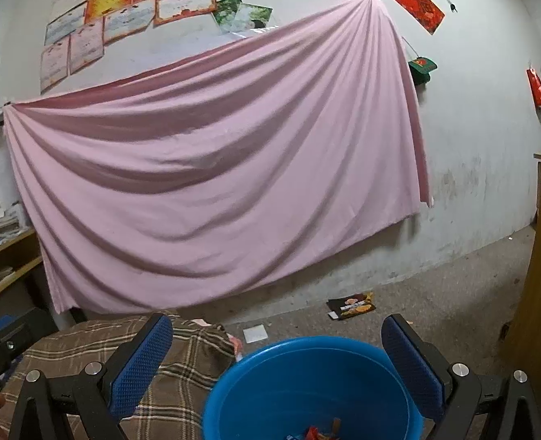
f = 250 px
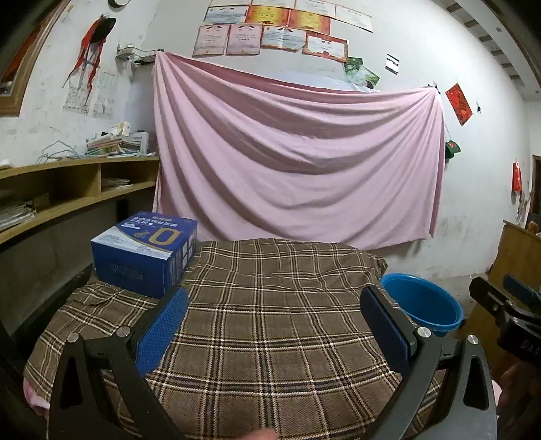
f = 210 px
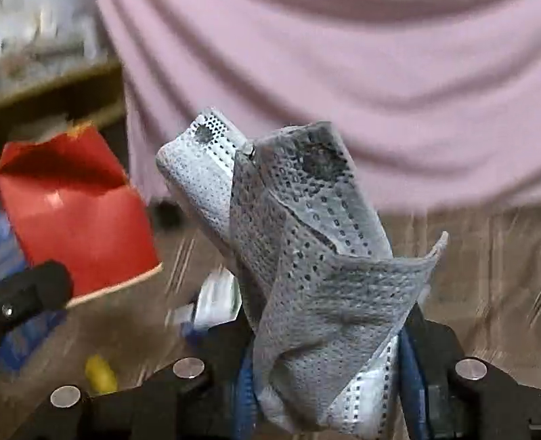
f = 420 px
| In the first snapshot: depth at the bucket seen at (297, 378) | 347 millimetres. |
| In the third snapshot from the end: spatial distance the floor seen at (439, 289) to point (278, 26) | 1422 millimetres. |
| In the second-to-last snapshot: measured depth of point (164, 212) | 1004 millimetres. |
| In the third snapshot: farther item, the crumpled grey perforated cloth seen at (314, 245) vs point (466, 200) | Point (466, 200). |
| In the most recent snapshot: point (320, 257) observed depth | 71 millimetres. |
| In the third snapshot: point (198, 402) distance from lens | 77 millimetres. |
